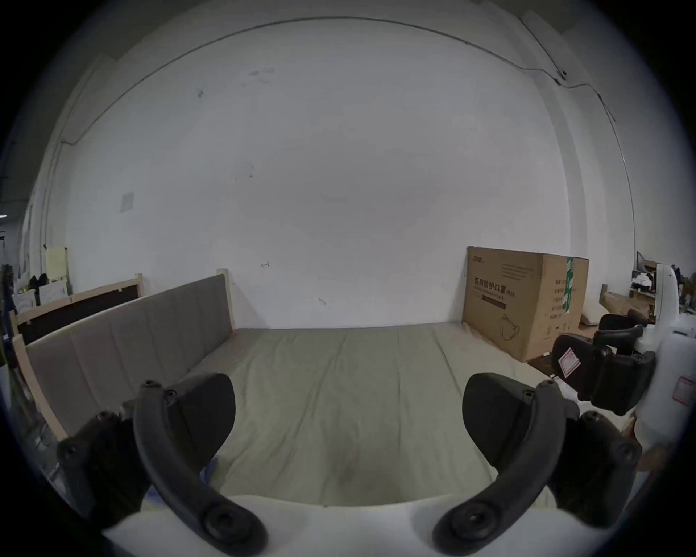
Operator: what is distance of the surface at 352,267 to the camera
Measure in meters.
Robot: 1.174 m
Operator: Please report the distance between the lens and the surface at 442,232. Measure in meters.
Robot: 1.161 m
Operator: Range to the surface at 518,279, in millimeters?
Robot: 743 mm
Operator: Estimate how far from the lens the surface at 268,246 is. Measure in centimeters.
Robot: 112.8 cm
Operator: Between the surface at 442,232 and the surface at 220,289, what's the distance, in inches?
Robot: 53.5 in
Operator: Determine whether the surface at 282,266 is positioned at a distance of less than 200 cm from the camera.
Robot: Yes
